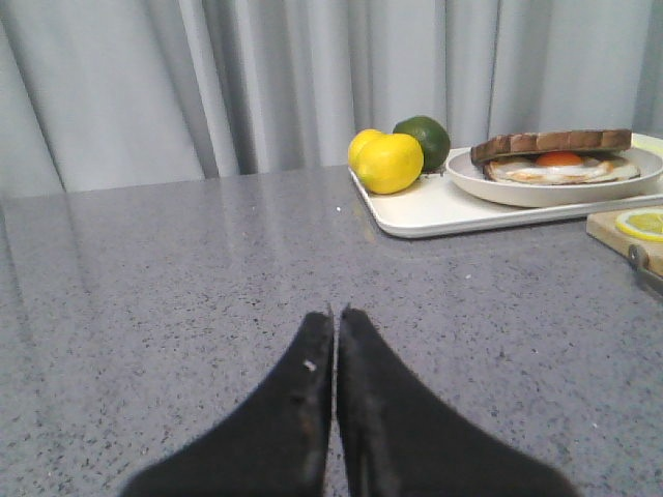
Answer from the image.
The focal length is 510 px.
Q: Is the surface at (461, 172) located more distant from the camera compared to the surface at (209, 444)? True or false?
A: True.
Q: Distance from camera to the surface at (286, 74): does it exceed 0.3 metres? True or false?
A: True.
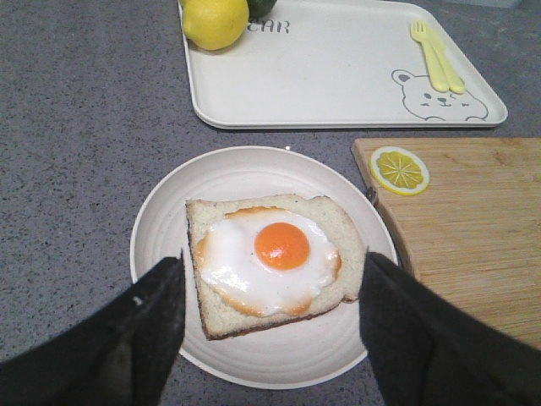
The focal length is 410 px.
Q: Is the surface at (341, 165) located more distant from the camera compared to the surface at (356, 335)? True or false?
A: True.
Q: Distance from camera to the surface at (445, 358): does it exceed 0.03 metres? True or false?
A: True.
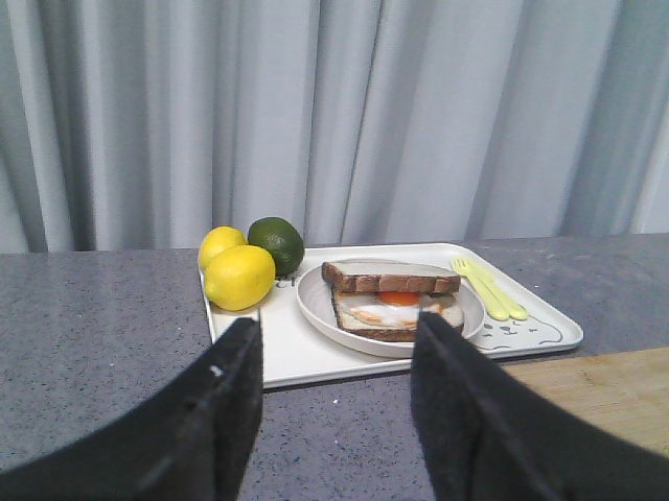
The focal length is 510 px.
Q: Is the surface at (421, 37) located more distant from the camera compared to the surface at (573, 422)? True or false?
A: True.
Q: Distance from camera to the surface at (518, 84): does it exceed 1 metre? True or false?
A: False.
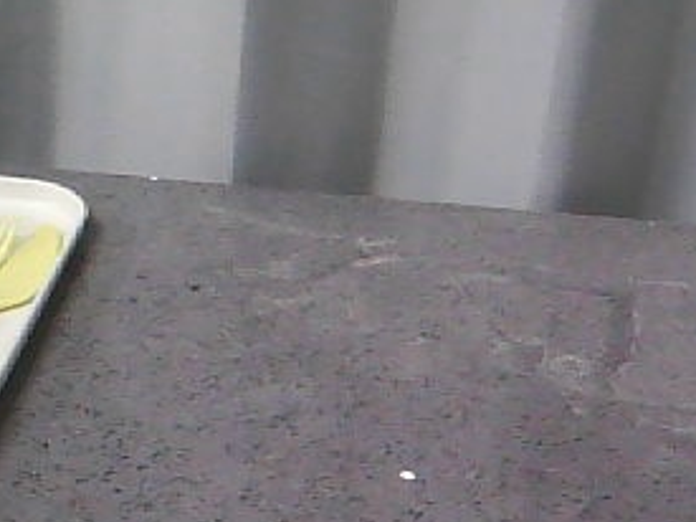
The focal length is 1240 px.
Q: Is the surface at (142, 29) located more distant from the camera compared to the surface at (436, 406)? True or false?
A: True.
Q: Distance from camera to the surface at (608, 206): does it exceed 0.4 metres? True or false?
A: True.
